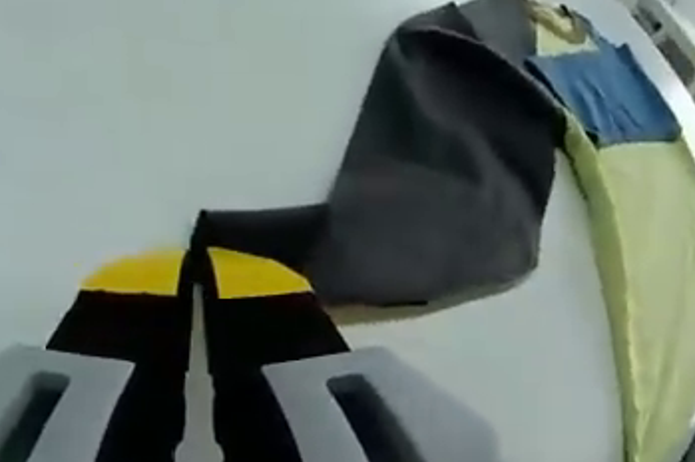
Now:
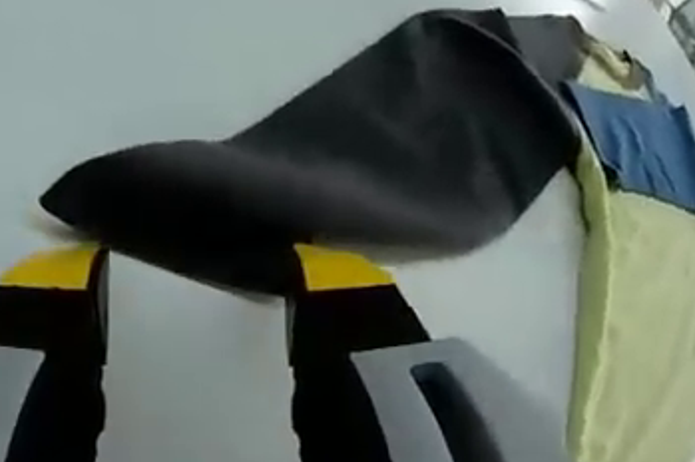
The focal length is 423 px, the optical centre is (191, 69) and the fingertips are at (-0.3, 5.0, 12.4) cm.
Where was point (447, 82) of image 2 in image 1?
[445, 102]
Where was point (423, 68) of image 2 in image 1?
[421, 96]
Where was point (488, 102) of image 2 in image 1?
[483, 108]
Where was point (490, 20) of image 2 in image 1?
[450, 17]
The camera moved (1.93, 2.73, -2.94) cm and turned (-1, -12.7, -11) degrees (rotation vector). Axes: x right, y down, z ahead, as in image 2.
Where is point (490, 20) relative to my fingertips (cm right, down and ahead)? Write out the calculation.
In image 1: (450, 17)
Lens distortion: too large to triangulate
Depth ≈ 24.1 cm
Right of the camera ≈ 21.0 cm
Down from the camera ≈ -3.4 cm
From the fingertips = (right, down, depth) − fingertips = (21.0, -3.4, 24.1) − (-0.3, 5.0, 12.4) = (21.3, -8.4, 11.7) cm
Between the fingers? no
